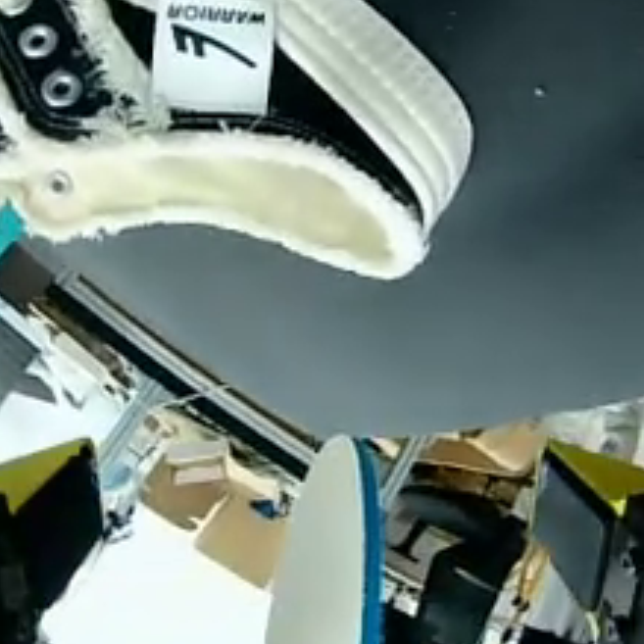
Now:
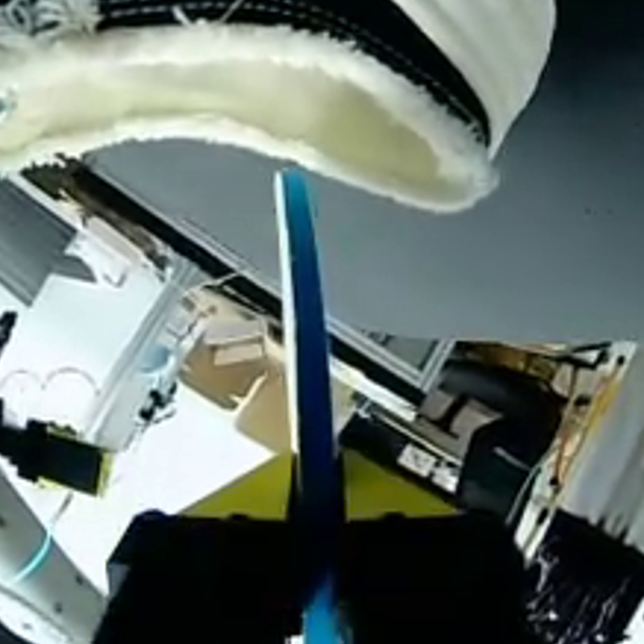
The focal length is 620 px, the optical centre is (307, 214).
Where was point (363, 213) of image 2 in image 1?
[319, 305]
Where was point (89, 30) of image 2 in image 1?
[164, 129]
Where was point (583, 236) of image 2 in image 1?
[511, 315]
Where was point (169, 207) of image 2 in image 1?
[144, 315]
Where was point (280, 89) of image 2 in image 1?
[276, 185]
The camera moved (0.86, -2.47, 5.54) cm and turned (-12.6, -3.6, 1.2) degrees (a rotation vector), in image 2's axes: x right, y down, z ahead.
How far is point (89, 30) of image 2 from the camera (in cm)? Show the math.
Match in image 1: (164, 129)
Lens distortion: too large to triangulate
Depth ≈ 9.8 cm
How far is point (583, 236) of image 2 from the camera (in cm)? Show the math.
Match in image 1: (511, 315)
Lens distortion: too large to triangulate
Depth ≈ 22.7 cm
